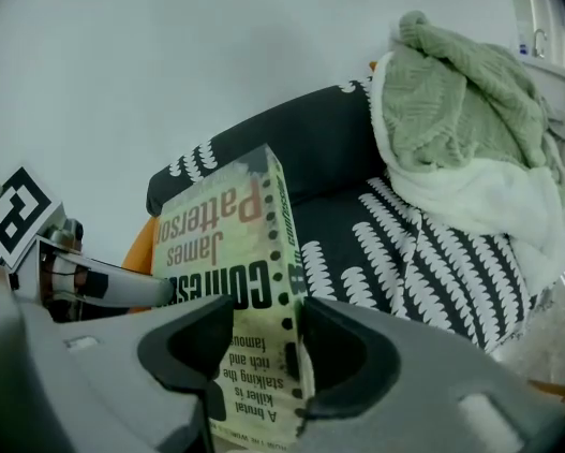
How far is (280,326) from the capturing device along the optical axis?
0.339ft

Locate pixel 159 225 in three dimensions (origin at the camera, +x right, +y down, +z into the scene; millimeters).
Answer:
(-147, 1, 165)

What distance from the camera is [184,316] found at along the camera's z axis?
0.072 metres

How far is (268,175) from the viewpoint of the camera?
0.129 meters

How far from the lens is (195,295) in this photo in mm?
123

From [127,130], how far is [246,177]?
1.913 feet

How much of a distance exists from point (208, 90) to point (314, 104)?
29.8 centimetres

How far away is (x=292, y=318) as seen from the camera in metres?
0.103

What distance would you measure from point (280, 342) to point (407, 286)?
10.73 inches

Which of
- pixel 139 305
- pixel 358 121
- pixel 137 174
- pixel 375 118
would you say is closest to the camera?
pixel 139 305

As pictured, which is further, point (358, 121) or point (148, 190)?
point (148, 190)

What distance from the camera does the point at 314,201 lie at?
0.501 m

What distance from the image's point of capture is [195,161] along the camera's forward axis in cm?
43.0

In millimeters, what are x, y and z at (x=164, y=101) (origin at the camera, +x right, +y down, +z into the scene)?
(-336, -362, 326)

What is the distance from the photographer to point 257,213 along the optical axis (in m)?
0.124

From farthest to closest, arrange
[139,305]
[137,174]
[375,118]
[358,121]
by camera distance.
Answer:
[137,174] → [358,121] → [375,118] → [139,305]

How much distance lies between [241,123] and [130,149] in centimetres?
41.2

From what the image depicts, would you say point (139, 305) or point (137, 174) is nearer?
point (139, 305)

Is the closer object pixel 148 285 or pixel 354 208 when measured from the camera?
pixel 148 285

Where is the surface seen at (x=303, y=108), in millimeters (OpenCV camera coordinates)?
(63, -314, 379)

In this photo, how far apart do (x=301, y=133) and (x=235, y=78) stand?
0.241 metres

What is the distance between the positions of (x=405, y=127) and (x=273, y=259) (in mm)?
412

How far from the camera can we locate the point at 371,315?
7.8 cm
